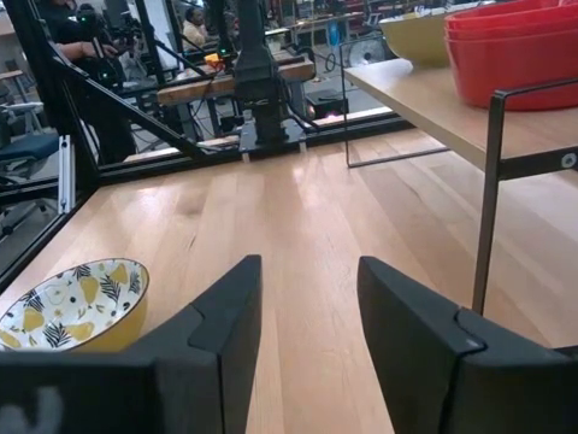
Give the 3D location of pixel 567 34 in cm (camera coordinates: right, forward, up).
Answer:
(15.1, 21.7, 9.9)

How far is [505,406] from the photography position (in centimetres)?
5.1

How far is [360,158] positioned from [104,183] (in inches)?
20.22

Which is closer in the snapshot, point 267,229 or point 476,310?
point 476,310

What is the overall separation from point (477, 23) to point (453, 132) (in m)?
0.066

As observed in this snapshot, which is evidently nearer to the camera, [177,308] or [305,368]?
[305,368]

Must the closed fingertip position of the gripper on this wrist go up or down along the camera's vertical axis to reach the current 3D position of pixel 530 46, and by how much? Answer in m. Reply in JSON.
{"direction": "up", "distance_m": 0.116}

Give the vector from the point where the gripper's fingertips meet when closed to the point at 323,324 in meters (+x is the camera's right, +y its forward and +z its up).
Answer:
(0.022, 0.220, -0.071)

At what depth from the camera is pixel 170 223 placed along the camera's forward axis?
559 mm

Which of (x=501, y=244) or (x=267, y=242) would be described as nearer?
(x=501, y=244)

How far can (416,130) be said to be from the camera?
28.15 inches

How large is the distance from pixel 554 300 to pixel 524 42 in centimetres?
20.0

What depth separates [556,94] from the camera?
9.31 inches

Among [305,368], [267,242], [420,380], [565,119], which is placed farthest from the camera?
[267,242]

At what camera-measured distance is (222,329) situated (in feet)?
0.216

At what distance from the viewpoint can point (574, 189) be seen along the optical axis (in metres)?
0.447

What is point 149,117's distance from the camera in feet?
2.505

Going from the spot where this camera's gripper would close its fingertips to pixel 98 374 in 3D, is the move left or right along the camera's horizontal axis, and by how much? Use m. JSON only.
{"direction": "left", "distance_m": 0.023}

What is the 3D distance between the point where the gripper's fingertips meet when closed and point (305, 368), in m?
0.207

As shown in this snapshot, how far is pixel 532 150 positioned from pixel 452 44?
0.109m

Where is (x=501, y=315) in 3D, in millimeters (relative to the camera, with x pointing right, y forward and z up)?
(165, 309, -76)

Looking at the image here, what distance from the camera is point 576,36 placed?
216mm

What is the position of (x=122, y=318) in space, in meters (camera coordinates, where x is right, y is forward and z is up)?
(-0.122, 0.281, -0.074)

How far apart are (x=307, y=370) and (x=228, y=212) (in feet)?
1.002

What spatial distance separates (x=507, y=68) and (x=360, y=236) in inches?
9.25

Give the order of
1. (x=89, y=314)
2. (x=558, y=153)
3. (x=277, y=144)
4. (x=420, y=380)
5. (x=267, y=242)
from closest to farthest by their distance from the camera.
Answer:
1. (x=420, y=380)
2. (x=558, y=153)
3. (x=89, y=314)
4. (x=267, y=242)
5. (x=277, y=144)

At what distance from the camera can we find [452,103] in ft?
1.007
